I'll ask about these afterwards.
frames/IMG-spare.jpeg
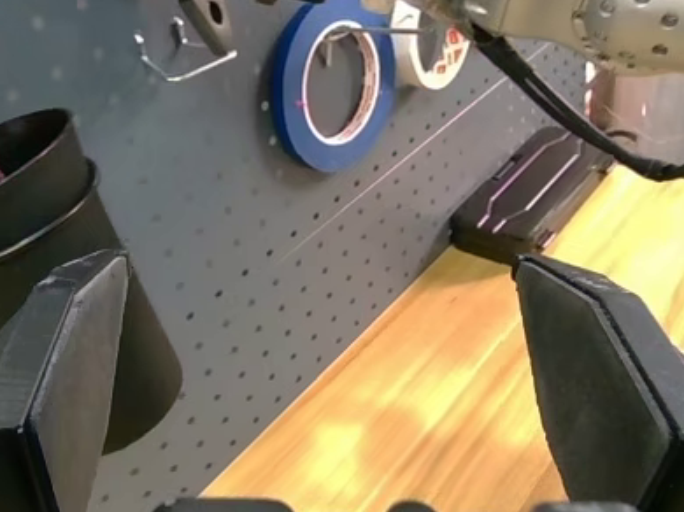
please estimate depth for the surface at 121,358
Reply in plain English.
The camera is 25.1 cm from the surface at 121,358.

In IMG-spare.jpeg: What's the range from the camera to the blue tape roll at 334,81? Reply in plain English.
Depth: 46.7 cm.

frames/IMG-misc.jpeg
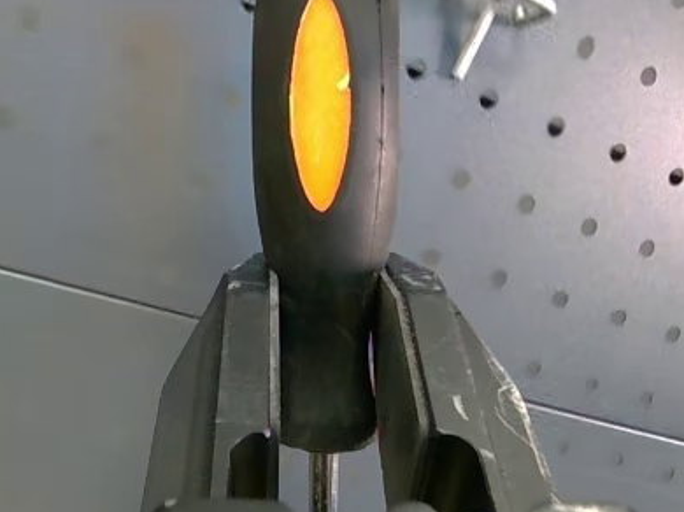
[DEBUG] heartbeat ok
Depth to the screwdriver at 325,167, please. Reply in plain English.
That's 11.1 cm.

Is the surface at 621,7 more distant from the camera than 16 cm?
yes

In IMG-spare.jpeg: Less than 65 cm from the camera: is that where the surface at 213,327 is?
yes

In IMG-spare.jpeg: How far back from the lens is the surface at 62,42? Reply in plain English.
Depth: 30.9 cm.

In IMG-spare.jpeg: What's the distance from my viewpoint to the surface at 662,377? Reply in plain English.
I'd say 8.9 cm.

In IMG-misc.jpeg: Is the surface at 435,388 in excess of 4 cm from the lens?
yes

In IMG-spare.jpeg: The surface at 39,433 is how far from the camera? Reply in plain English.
7.9 cm from the camera.

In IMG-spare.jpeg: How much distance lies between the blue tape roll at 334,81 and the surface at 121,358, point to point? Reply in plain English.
Close to 27.7 cm.

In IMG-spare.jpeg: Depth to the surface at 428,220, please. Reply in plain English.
62.1 cm from the camera.

